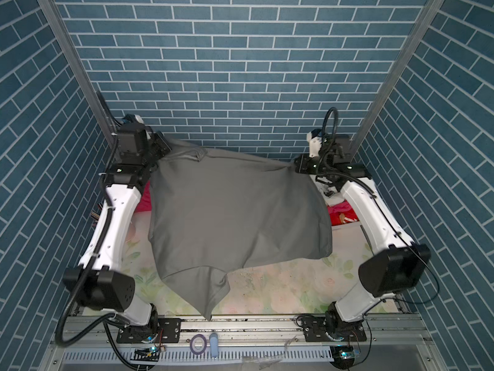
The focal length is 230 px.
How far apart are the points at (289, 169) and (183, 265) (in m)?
0.488
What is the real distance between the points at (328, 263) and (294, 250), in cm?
38.6
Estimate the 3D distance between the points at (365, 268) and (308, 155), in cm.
36.2
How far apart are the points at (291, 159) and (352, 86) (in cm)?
42.5
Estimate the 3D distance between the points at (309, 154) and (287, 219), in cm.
22.3
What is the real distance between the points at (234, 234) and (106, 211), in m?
0.312
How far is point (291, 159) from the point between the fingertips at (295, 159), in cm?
1.6
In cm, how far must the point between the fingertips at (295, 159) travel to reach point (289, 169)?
4.7
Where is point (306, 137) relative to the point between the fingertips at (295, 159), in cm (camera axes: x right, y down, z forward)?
1.7, -6.5, -6.7
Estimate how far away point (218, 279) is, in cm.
56.8
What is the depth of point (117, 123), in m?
0.610
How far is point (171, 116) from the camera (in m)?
1.030
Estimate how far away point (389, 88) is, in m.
0.910
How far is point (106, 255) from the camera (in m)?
0.428
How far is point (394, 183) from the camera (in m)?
0.899
